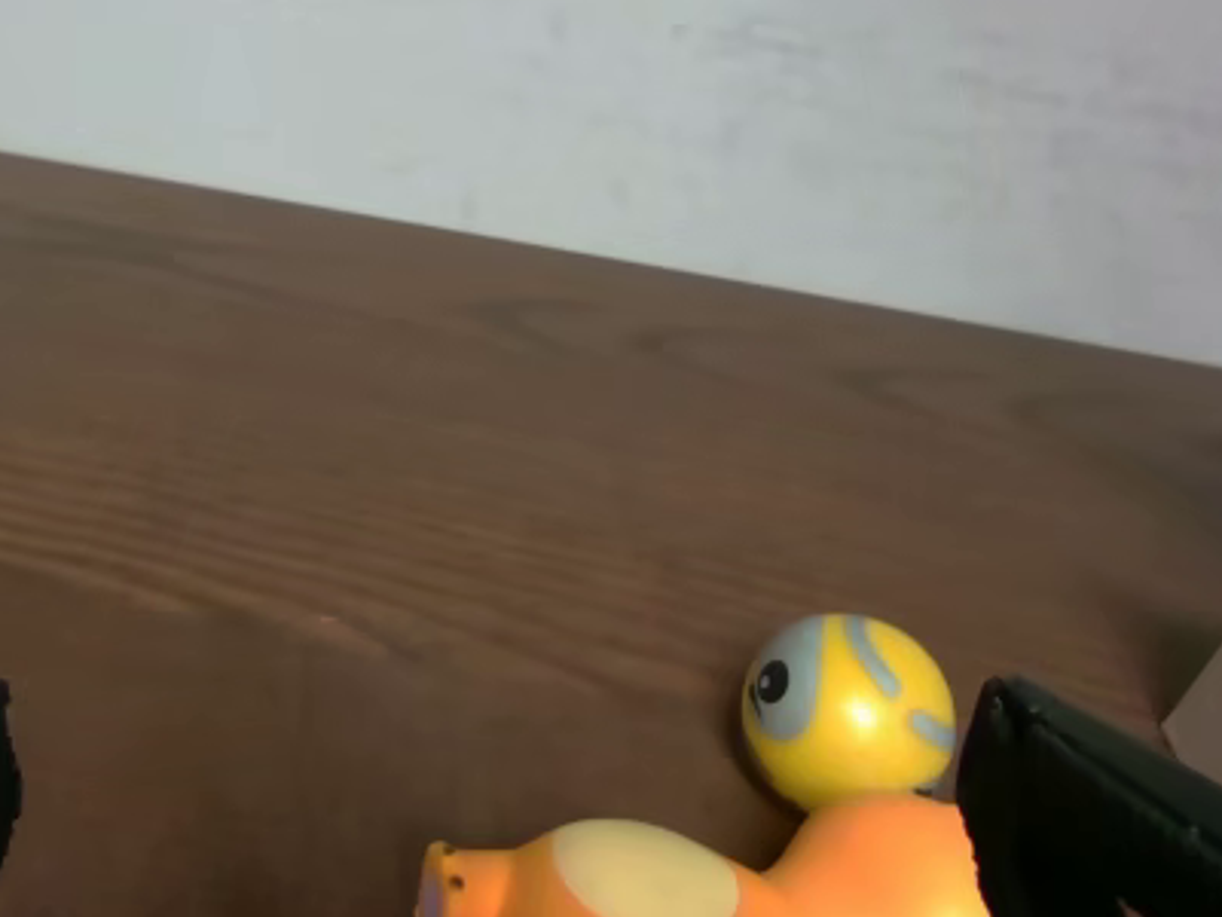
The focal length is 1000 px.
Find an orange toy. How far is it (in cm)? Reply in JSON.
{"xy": [878, 869], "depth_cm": 21.3}
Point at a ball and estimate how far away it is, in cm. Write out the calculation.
Position in the image: (844, 698)
Edges: (745, 724), (950, 690)
Size in pixels = sqrt((950 - 745)^2 + (724 - 690)^2) = 208 px
True size ≈ 5.6 cm
Depth = focal length * true size / size in pixels = 1000 * 5.6 / 208 = 26.9 cm
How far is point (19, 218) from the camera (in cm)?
56.4
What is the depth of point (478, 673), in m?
0.323
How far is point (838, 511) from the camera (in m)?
0.424
